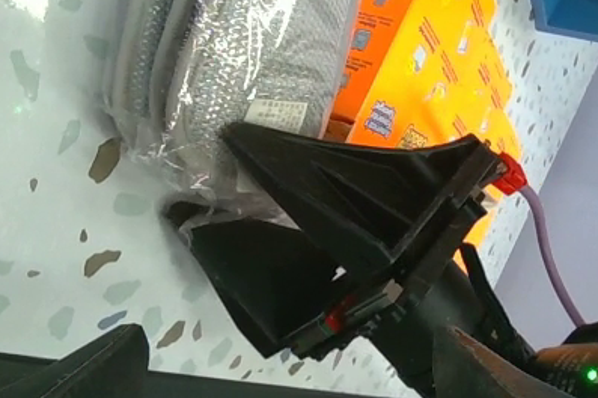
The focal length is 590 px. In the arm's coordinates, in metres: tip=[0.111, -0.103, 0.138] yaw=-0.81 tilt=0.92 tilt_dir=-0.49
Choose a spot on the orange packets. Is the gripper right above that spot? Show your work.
Orange packets: at (430, 21)
Where the gripper would land: (13, 178)
Error right in the image ≈ 0.229 m
Error up in the image ≈ 0.020 m
Image right, in the arm's axes = (cos(yaw), sin(yaw)) = (cos(-0.81), sin(-0.81)) = (0.689, -0.724)
Image up, in the arm's axes = (-sin(yaw), cos(yaw)) = (0.724, 0.689)
Move = error right × image right + error up × image up = 0.229 × (0.689, -0.724) + 0.020 × (0.724, 0.689) = (0.172, -0.152) m
New position = tip + move = (0.111, -0.103) + (0.172, -0.152) = (0.283, -0.255) m
Length of the move = √(0.172² + (-0.152)²) = 0.230 m
Lined up (within 0.02 m)? 0.230 ≥ 0.02, so no
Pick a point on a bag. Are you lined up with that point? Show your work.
Bag: at (234, 9)
Where the gripper would land: (13, 178)
Error right in the image ≈ 0.067 m
Error up in the image ≈ 0.055 m
Image right, in the arm's axes = (cos(yaw), sin(yaw)) = (cos(-0.81), sin(-0.81)) = (0.689, -0.724)
Image up, in the arm's axes = (-sin(yaw), cos(yaw)) = (0.724, 0.689)
Move = error right × image right + error up × image up = 0.067 × (0.689, -0.724) + 0.055 × (0.724, 0.689) = (0.086, -0.011) m
New position = tip + move = (0.111, -0.103) + (0.086, -0.011) = (0.197, -0.114) m
Length of the move = √(0.086² + (-0.011)²) = 0.087 m
Lined up (within 0.02 m)? 0.087 ≥ 0.02, so no
